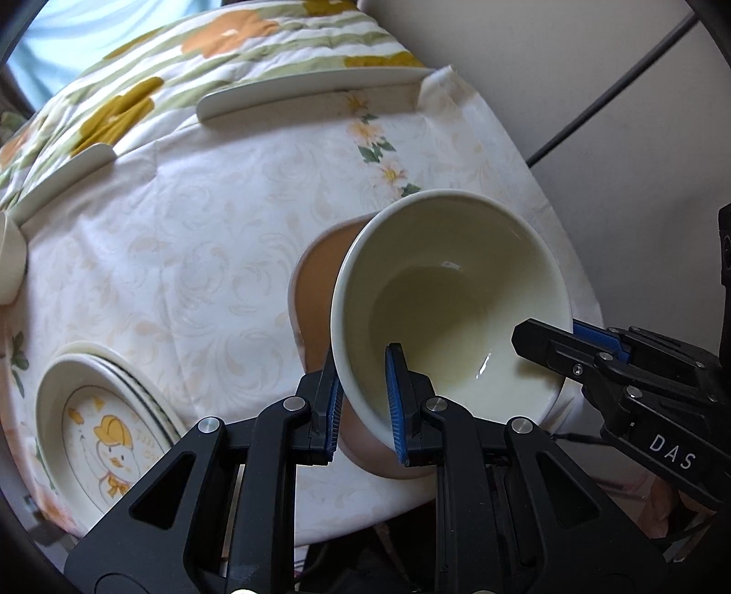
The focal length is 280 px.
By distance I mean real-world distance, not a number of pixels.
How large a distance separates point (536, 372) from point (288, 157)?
9.50 inches

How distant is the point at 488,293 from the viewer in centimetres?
14.2

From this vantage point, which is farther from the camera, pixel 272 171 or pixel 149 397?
pixel 272 171

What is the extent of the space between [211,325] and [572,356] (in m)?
0.212

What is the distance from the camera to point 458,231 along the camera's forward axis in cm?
13.0

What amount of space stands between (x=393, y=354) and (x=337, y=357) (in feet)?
0.078

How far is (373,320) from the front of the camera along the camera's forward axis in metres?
0.132

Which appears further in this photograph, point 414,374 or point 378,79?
point 378,79

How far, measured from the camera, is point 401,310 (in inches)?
5.54

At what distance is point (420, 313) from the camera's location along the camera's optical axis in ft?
0.473

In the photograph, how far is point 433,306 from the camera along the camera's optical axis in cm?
14.6

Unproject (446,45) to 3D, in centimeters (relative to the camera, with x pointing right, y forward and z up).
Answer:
(23.7, 59.6, 70.3)

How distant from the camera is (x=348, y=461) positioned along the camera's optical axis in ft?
0.553

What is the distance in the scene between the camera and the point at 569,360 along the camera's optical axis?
0.090 m

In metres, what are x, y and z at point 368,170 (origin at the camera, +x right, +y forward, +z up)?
(0.001, 0.236, 0.097)

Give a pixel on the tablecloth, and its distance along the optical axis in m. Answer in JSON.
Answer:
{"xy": [192, 238], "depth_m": 0.190}

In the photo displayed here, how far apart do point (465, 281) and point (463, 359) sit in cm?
4.3

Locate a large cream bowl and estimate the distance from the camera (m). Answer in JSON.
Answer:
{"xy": [457, 293], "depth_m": 0.146}

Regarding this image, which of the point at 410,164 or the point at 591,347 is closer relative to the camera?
the point at 591,347

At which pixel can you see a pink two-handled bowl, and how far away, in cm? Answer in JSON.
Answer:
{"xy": [315, 293], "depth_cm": 13.5}
